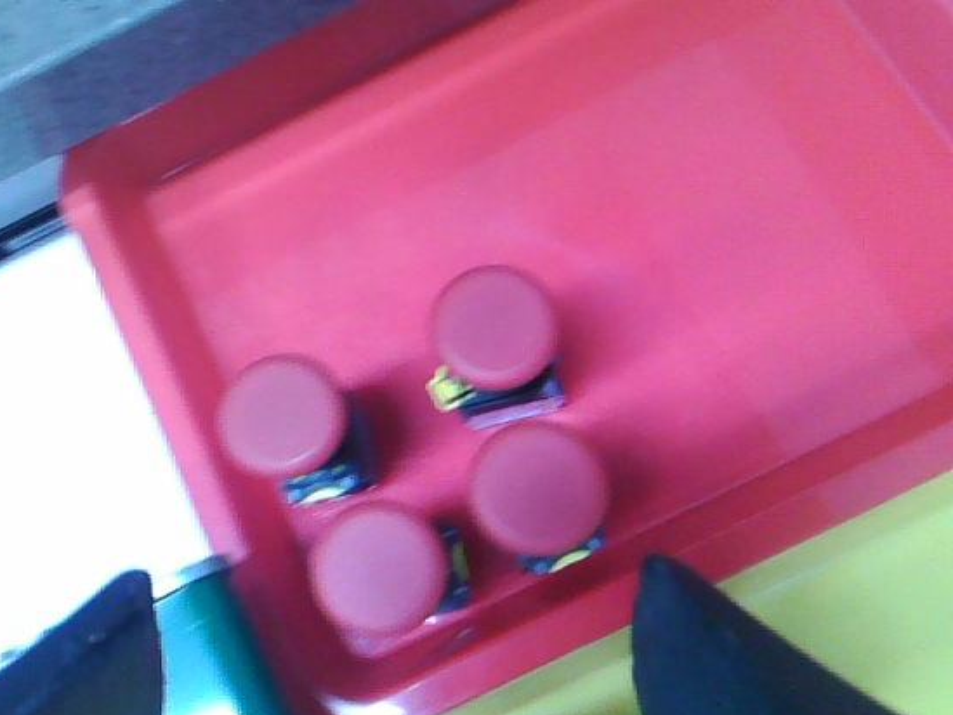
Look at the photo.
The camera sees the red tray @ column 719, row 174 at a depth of 329 mm.
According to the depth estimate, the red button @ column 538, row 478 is 237 mm from the camera.
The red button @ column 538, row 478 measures 38 mm across.
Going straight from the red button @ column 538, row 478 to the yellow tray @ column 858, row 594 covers 137 mm.
